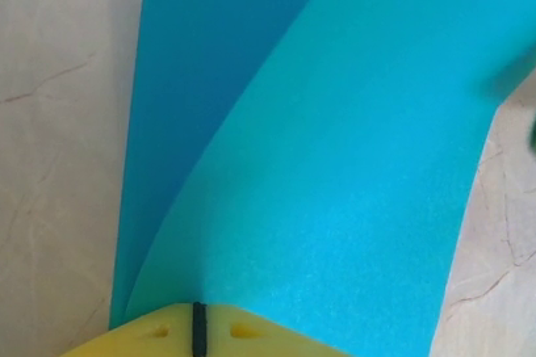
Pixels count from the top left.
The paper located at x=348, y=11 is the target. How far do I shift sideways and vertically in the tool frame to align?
Right: 0.026m, up: 0.053m.
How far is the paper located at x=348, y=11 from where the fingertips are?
~0.063m.
